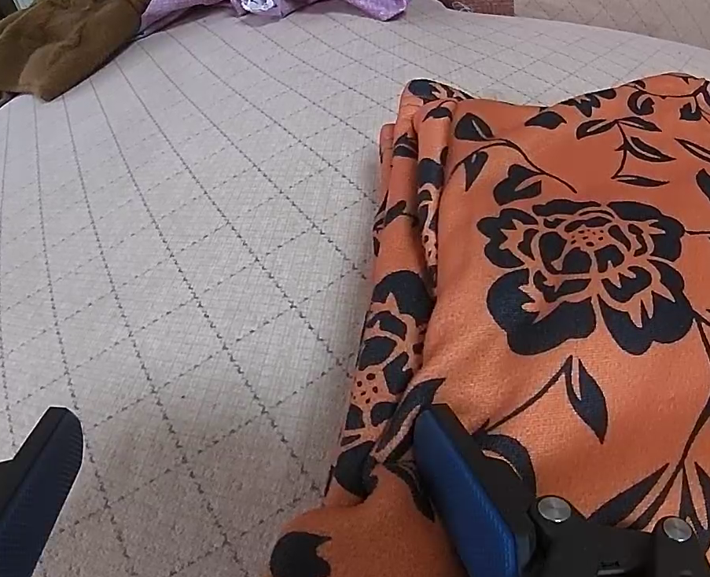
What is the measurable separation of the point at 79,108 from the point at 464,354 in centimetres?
43.7

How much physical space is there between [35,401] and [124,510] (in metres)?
0.073

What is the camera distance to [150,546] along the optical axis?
0.133 meters

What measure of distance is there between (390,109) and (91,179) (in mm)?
213

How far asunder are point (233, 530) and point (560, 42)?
475 mm

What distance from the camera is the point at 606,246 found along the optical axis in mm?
134

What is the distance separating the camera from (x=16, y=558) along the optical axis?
6.1 centimetres

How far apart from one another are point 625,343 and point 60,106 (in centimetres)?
50.5

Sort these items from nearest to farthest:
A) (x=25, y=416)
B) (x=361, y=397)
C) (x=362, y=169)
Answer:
(x=361, y=397), (x=25, y=416), (x=362, y=169)

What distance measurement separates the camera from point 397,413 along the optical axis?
12.1 centimetres

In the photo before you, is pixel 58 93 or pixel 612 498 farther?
pixel 58 93

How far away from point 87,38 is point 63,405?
441 millimetres

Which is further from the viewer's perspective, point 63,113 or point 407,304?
point 63,113

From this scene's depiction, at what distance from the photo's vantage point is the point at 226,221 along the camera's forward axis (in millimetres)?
244

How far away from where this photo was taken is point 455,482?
0.306 feet

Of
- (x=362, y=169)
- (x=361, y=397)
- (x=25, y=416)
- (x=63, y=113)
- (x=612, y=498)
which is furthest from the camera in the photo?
(x=63, y=113)

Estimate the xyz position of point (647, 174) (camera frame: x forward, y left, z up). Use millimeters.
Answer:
(163, -119, 43)

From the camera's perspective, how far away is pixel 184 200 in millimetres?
261

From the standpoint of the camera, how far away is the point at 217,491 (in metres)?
0.147

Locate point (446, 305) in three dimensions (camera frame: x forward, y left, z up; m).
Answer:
(0.131, -0.026, -0.005)

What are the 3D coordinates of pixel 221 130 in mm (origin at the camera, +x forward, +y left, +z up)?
(312, 89, 110)

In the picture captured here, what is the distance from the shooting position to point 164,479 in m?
0.150

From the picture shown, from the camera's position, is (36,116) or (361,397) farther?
(36,116)
